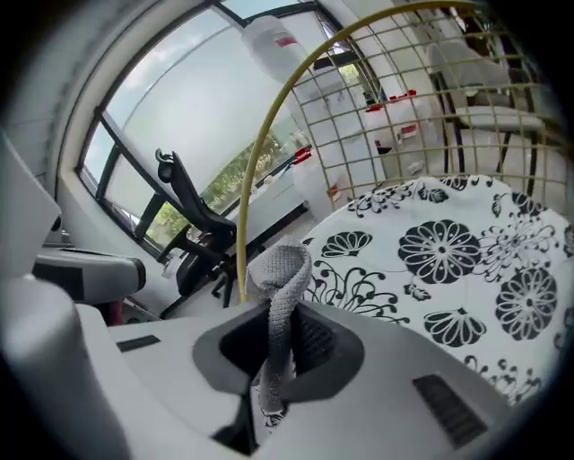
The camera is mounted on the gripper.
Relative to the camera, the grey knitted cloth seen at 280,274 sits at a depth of 9.7 cm.
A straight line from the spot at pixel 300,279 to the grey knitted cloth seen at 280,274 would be 1.6 cm long.
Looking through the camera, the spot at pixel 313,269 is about 16.3 cm away.
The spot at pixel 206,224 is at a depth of 79.0 cm.
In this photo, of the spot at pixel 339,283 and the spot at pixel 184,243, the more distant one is the spot at pixel 184,243.
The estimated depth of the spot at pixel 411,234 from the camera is 13.8 cm.
